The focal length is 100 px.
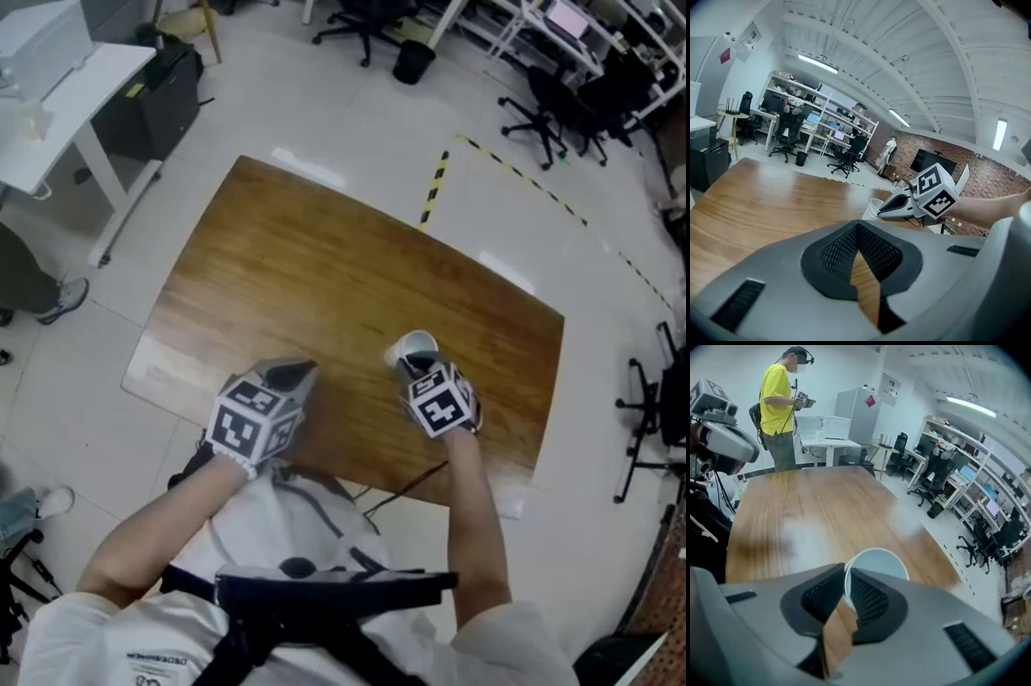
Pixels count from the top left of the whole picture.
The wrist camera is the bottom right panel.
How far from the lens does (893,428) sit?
1.806m

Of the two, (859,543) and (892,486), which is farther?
(892,486)

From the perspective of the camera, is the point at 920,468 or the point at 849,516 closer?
the point at 849,516

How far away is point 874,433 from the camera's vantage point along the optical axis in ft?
5.639

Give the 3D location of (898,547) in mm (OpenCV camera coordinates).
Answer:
(106, 88, 265)

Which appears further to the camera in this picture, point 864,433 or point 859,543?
point 864,433

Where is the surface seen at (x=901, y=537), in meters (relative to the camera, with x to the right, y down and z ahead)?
(0.123, 0.065, 0.293)

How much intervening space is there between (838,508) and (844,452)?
1418 mm

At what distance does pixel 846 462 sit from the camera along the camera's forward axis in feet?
4.150

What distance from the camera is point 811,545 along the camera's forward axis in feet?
0.676

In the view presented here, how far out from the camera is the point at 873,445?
1755mm

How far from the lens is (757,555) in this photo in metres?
0.144

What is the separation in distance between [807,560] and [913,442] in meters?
3.609

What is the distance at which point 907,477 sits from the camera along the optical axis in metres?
2.749

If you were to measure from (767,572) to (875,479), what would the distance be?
1.781 ft

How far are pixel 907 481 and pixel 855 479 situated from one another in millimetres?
2633

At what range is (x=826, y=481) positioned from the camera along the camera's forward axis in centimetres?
38.2
